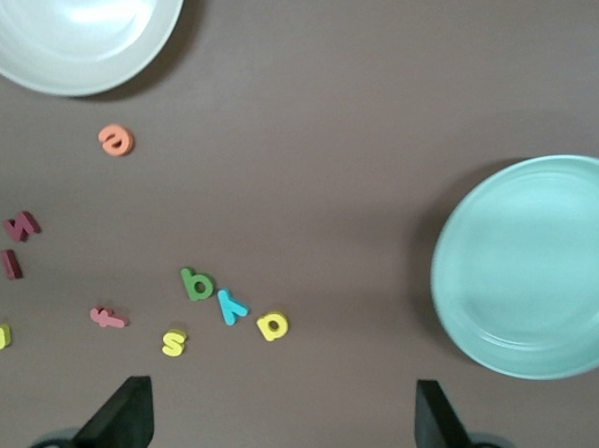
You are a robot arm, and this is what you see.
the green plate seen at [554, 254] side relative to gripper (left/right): right
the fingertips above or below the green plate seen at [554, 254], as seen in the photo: below
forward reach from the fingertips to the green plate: 23.0 cm
